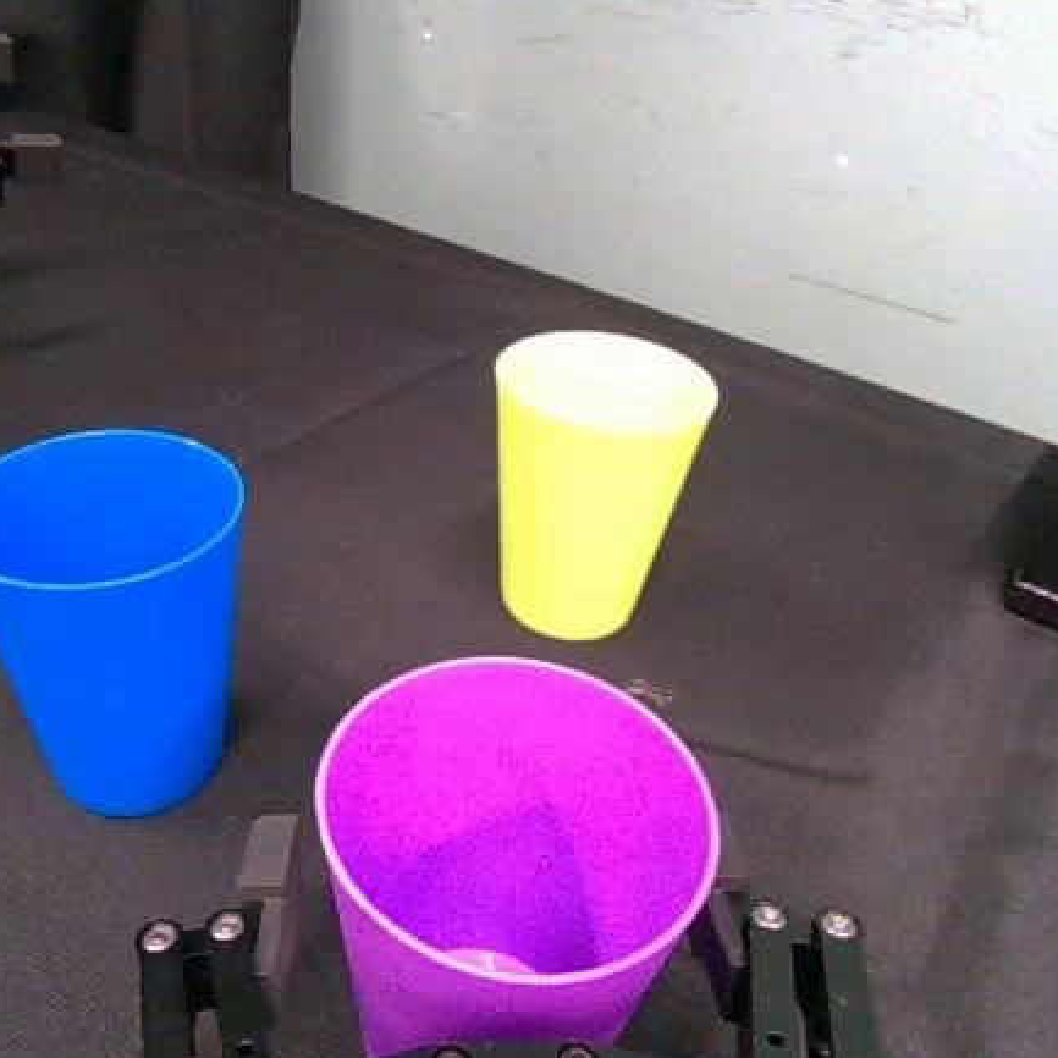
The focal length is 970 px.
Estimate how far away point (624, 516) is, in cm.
27.2
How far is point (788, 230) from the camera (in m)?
0.725
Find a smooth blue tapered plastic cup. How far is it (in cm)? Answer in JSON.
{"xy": [94, 541], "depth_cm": 24.6}
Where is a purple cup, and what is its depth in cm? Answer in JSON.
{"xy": [524, 834], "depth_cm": 19.6}
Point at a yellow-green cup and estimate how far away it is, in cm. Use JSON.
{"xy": [582, 448], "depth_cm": 25.7}
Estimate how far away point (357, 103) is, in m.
0.959
